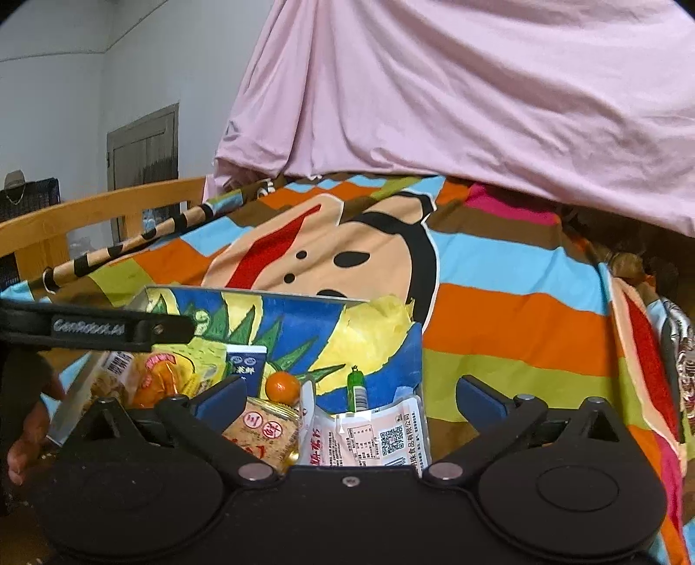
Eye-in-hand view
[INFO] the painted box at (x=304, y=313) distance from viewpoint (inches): 14.8
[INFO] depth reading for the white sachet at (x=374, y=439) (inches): 9.3
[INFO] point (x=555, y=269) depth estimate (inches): 13.5
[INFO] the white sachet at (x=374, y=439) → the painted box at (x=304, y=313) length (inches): 7.2
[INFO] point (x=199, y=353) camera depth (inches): 13.2
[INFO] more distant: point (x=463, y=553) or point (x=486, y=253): point (x=486, y=253)
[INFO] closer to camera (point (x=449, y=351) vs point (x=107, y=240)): point (x=449, y=351)
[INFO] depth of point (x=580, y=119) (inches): 13.2
